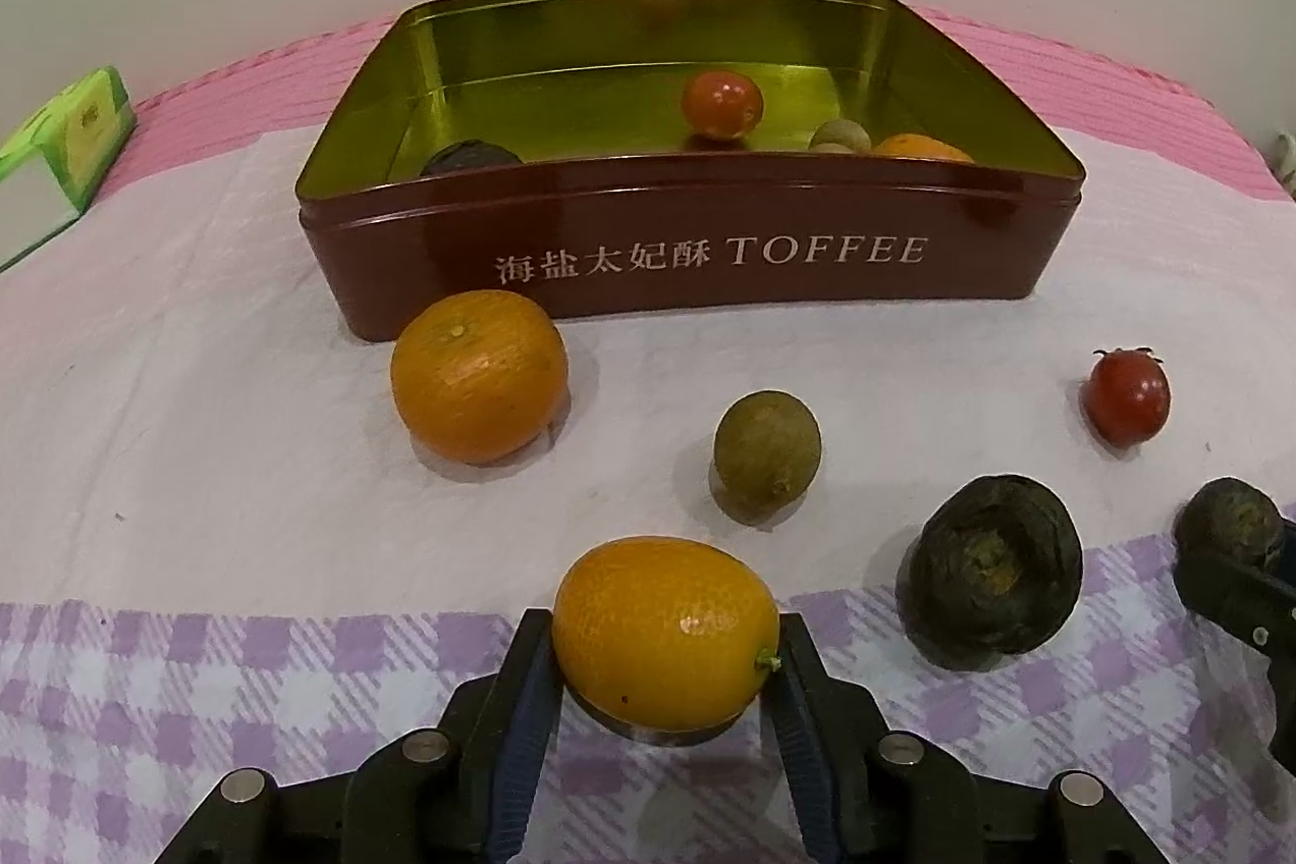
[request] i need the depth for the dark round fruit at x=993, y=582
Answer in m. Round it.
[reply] 0.11 m.
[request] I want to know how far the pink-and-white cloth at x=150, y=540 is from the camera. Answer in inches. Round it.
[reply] 5 in.
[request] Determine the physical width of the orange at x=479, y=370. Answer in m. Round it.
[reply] 0.04 m.
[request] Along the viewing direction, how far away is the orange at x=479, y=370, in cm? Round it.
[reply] 13 cm.
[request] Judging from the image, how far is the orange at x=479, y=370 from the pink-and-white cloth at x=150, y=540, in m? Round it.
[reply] 0.11 m.
